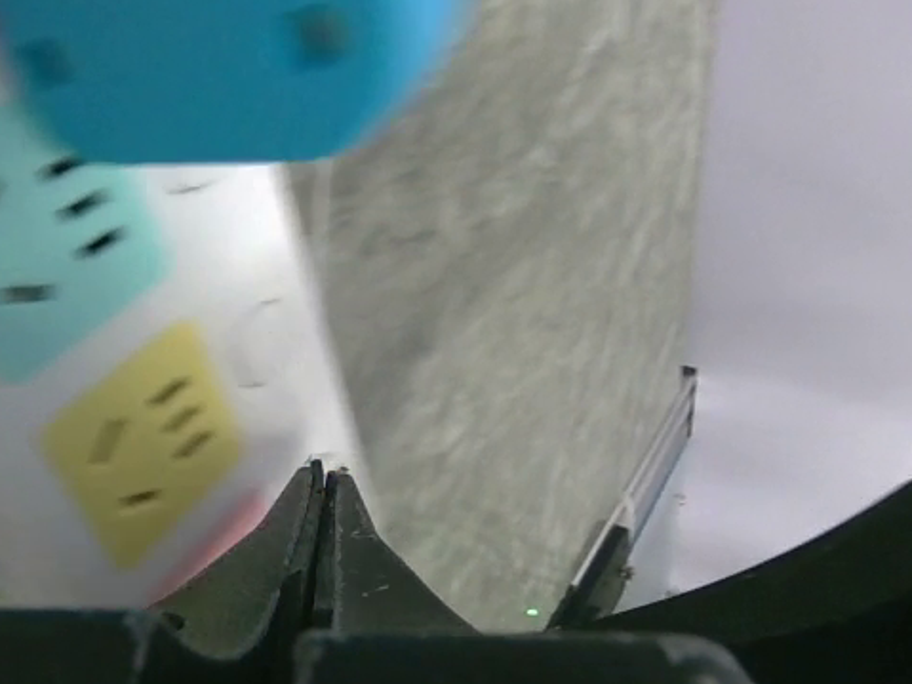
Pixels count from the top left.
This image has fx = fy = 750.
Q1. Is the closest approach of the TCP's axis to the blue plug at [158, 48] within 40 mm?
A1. no

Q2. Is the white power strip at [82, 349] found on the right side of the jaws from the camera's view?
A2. no

